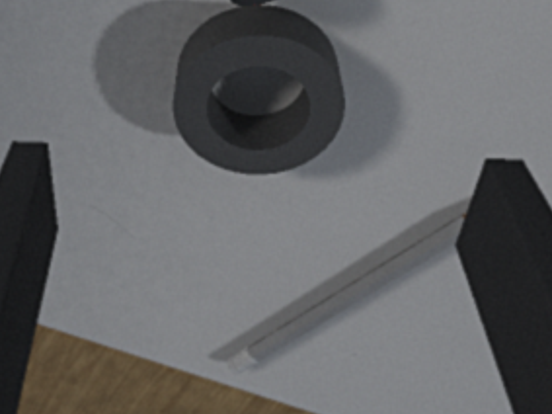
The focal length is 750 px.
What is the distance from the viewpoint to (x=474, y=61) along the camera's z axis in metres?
0.244

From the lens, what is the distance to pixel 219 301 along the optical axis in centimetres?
32.1

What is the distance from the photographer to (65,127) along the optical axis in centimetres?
25.6

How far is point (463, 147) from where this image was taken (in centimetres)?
26.8

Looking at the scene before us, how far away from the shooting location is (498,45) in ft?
0.789

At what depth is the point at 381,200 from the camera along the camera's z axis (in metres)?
0.284

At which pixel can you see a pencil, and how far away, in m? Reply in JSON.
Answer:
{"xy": [350, 295], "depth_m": 0.309}
